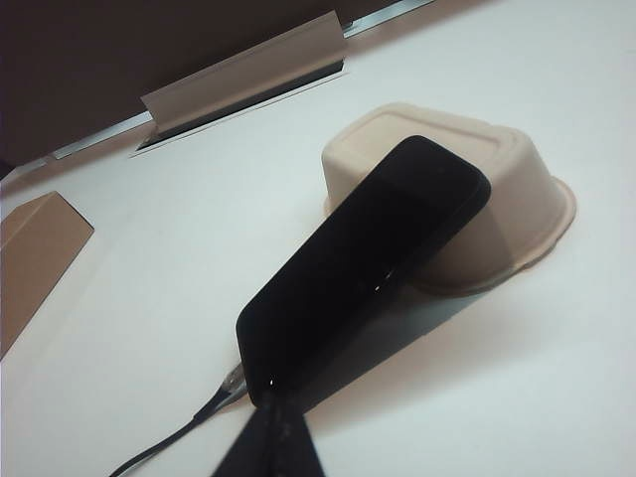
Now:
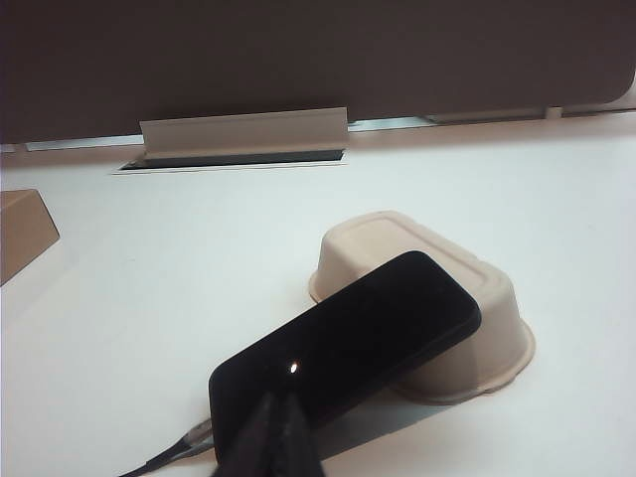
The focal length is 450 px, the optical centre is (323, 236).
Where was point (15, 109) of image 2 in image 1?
[30, 123]
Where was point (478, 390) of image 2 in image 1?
[515, 267]
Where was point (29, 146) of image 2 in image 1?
[56, 154]
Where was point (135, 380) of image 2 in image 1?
[175, 342]
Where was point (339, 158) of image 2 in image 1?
[340, 69]
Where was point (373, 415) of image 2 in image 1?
[404, 322]
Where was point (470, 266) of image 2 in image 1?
[480, 135]
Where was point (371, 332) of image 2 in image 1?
[373, 237]
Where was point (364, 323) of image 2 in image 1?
[366, 230]
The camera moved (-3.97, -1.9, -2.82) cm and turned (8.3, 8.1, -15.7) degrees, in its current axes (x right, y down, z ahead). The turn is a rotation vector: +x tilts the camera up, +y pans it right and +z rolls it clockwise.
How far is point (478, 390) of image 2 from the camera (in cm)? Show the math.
Match in image 1: (515, 267)
Lens distortion: small
With the camera's turn undone = (515, 267) rotated by (-8.3, -8.1, 15.7) degrees = (425, 372)
Parallax in x = 425 − 478 = -53 px
Pixels from centre = 425 − 323 = 102 px
Depth = (focal length × move right − pixels from centre × move ahead) ÷ parallax = (450 × (-3.97) − 102 × (-2.82)) ÷ (-53) = (-1786.5 − (-287.64)) ÷ (-53) = -1498.86 ÷ (-53) = 28.3 cm
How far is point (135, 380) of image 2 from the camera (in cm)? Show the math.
Match in image 1: (175, 342)
Lens distortion: small
With the camera's turn undone = (175, 342) rotated by (-8.3, -8.1, 15.7) degrees = (57, 363)
Parallax in x = 57 − 135 = -78 px
Pixels from centre = 57 − 323 = -266 px
Depth = (focal length × move right − pixels from centre × move ahead) ÷ parallax = (450 × (-3.97) − (-266) × (-2.82)) ÷ (-78) = (-1786.5 − 750.12) ÷ (-78) = -2536.62 ÷ (-78) = 32.5 cm
